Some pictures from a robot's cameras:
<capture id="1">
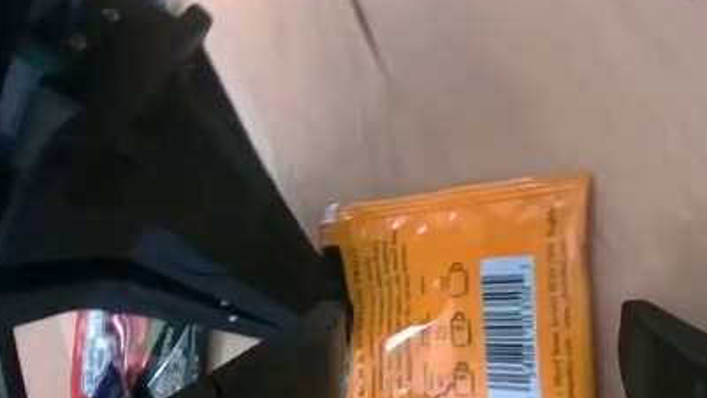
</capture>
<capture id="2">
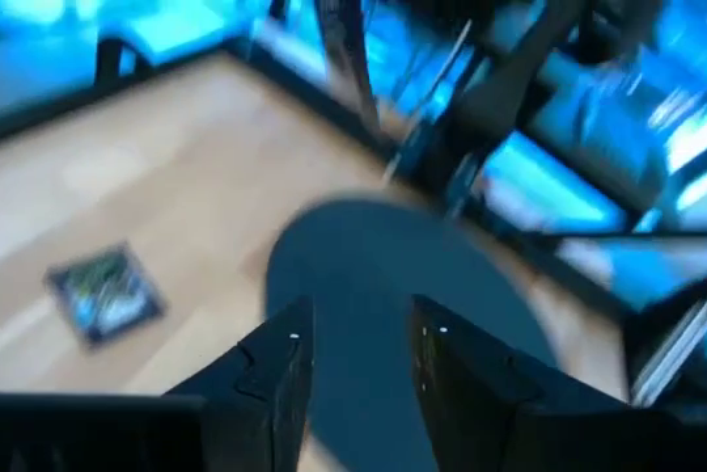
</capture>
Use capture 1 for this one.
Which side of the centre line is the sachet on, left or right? right
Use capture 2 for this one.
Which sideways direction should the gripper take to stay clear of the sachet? right
